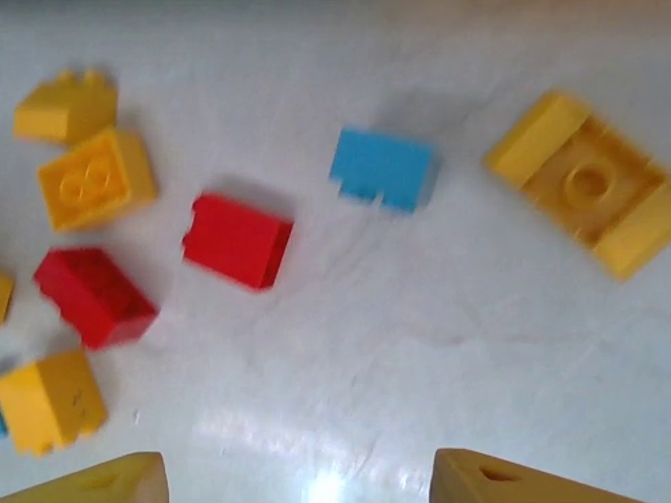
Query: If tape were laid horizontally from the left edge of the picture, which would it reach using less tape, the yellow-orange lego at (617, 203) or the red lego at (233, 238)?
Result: The red lego.
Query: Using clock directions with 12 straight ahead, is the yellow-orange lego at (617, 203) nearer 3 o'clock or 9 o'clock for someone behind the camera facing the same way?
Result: 3 o'clock.
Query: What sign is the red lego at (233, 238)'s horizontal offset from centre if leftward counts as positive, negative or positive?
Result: Positive.
